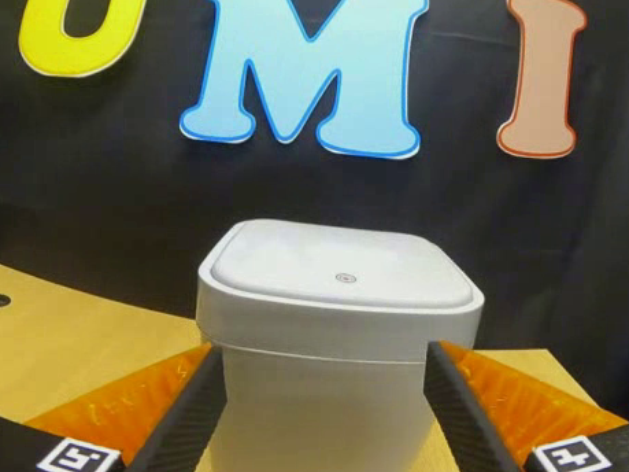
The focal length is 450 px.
From where this photo was taken, how far away is point (137,286)? [centimetres] Just the number. -> 74.4
Point (441,47) is how far from the camera? [centimetres] Just the number. -> 56.5
Is point (154,220) nearer the camera than the garbage bin near (335,371) is? -> no
camera to point (239,249) distance pls
[centimetres] Just the number. -> 34.2
Using depth, how far is the garbage bin near (335,371) from point (581,441)? [centimetres] Just the number. -> 22.0
Could you estimate how far point (581,441) is from the camera? [centimetres] Just the number. -> 7.3
Please report the distance between the lens and point (91,161). [centimetres] Just the number. -> 66.3
So how far away from us is point (494,420) in this picture? [centimetres] Just the number. -> 9.8
